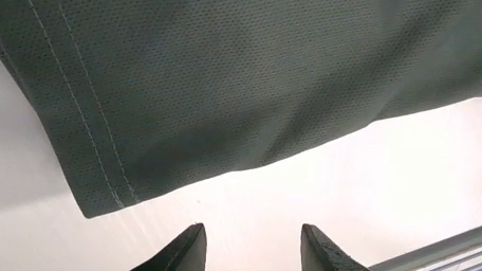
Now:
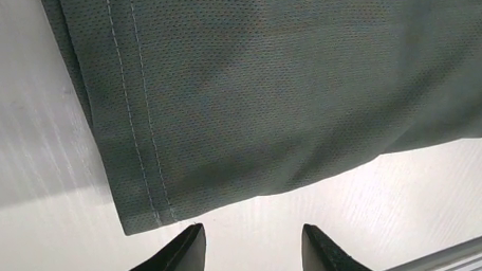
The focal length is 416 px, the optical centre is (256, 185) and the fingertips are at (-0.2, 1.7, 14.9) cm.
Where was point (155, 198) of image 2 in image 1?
[112, 177]
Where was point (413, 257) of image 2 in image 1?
[443, 237]
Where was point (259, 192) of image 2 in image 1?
[231, 167]
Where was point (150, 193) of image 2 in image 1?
[105, 171]
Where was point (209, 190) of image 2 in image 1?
[173, 166]
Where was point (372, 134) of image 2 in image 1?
[360, 97]
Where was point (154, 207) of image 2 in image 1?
[111, 186]
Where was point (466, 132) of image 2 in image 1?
[478, 90]
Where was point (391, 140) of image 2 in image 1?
[384, 102]
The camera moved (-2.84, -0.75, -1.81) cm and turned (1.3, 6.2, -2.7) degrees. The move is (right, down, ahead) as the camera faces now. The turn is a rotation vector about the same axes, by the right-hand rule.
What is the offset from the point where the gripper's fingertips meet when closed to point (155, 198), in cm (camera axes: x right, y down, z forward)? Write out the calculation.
In image 1: (112, 177)
Lens distortion: small
Without the rotation = (112, 177) rotated by (-1.3, -6.2, 2.7) degrees = (60, 178)
Disparity in x = 60 - 155 = -95 px
Pixels from centre = 60 - 256 = -196 px
Depth = (focal length * move right - pixels from centre * move ahead) / disparity = (416 * (-2.84) - (-196) * (-1.81)) / (-95) = (-1181.44 - 354.76) / (-95) = -1536.2 / (-95) = 16.2 cm
Right of the camera = (x - centre x) * depth / focal length = (155 - 256) * 16.2 / 416 = -3.9 cm
Down from the camera = (y - centre y) * depth / focal length = (198 - 185) * 16.2 / 416 = 0.5 cm
Offset = (right, down, depth) - fingertips = (-3.9, 0.5, 16.2) - (-0.2, 1.7, 14.9) = (-3.7, -1.2, 1.3) cm
If I closed now, would that point be between the fingertips? no
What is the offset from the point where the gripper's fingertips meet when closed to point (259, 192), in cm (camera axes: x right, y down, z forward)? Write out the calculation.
In image 1: (231, 167)
Lens distortion: small
Without the rotation = (231, 167) rotated by (-1.3, -6.2, 2.7) degrees = (186, 174)
Disparity in x = 186 - 259 = -73 px
Pixels from centre = 186 - 256 = -70 px
Depth = (focal length * move right - pixels from centre * move ahead) / disparity = (416 * (-2.84) - (-70) * (-1.81)) / (-73) = (-1181.44 - 126.7) / (-73) = -1308.14 / (-73) = 17.9 cm
Right of the camera = (x - centre x) * depth / focal length = (259 - 256) * 17.9 / 416 = 0.1 cm
Down from the camera = (y - centre y) * depth / focal length = (192 - 185) * 17.9 / 416 = 0.3 cm
Offset = (right, down, depth) - fingertips = (0.1, 0.3, 17.9) - (-0.2, 1.7, 14.9) = (0.3, -1.4, 3.0) cm
If I closed now, would that point be between the fingertips? no
